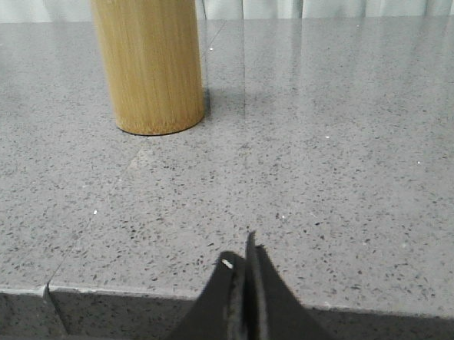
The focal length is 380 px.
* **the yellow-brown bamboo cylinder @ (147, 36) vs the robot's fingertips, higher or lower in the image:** higher
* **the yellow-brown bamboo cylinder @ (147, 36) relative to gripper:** 6.9 cm left, 6.8 cm up and 19.5 cm forward
